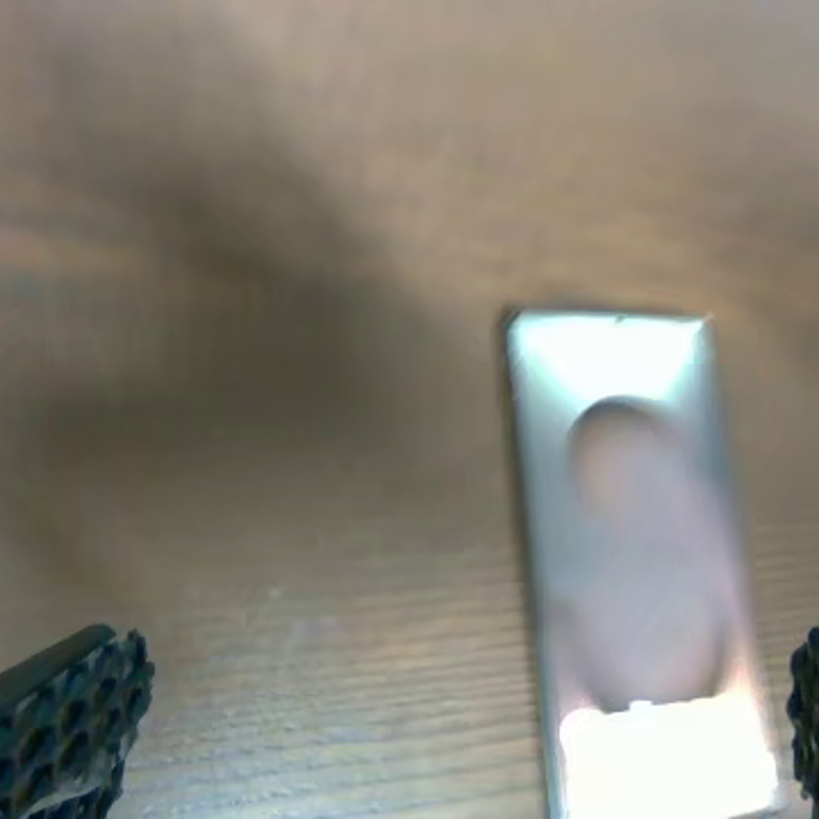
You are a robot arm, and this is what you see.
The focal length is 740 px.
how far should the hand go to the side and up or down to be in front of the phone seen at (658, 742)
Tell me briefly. I'd say 5.7 cm right and 11.4 cm down.
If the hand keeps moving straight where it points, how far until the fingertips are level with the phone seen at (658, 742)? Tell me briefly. 8.3 cm or so.
